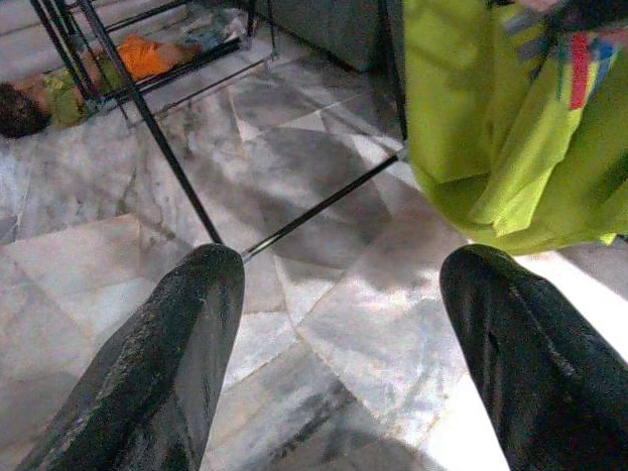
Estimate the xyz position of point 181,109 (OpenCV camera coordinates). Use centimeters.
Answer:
(-38.8, -37.0, 120.5)

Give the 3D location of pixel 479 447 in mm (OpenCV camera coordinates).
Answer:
(272, 348, 666)

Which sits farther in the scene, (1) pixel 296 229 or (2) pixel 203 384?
(1) pixel 296 229

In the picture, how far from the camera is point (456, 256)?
9.8 cm

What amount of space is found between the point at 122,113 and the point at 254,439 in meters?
0.987

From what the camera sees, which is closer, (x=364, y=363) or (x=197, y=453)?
(x=197, y=453)

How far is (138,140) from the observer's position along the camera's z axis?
113.2 cm

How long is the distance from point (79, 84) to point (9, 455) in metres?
0.867

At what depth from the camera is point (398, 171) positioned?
103.0cm

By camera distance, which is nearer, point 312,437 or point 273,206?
point 312,437

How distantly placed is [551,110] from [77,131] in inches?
47.12

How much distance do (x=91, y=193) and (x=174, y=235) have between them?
0.902ft

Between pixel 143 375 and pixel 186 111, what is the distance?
4.111 ft

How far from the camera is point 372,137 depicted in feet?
3.637

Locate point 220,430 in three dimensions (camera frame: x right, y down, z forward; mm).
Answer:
(-160, 333, 696)

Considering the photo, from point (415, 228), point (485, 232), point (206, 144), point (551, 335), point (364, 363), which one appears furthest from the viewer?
point (206, 144)

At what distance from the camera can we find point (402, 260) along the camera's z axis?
878 mm

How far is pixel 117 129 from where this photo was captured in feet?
3.818

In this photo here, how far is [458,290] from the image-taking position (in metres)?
0.094

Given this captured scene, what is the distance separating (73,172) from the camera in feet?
3.511

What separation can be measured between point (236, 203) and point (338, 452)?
0.583 metres

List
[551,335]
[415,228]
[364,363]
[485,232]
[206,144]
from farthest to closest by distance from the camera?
[206,144] > [415,228] > [364,363] > [485,232] > [551,335]

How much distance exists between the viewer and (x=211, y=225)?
79.3 centimetres
